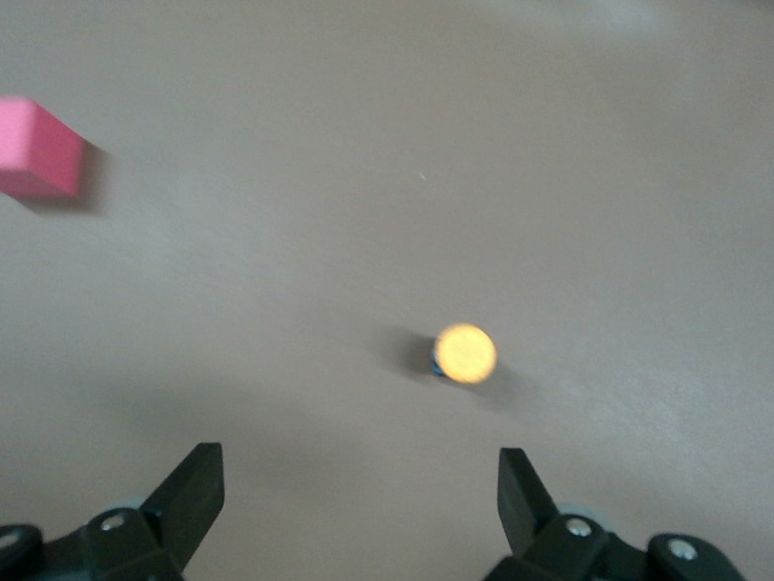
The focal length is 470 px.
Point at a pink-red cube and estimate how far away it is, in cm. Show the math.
Position in the image: (36, 149)
Endpoints: (45, 109), (45, 199)
Apparent size = 199 − 109 = 90 px
True size ≈ 7.6 cm
Depth = focal length × true size ÷ apparent size = 470 × 7.6 ÷ 90 = 39.7 cm
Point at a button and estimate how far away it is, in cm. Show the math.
Position in the image: (465, 355)
Endpoints: (435, 343), (496, 364)
Apparent size = √((496 − 435)² + (364 − 343)²) = 65 px
True size ≈ 4.3 cm
Depth = focal length × true size ÷ apparent size = 470 × 4.3 ÷ 65 = 31.1 cm
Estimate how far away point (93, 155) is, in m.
0.427
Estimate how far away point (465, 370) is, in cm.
30.2
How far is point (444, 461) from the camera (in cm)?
36.7
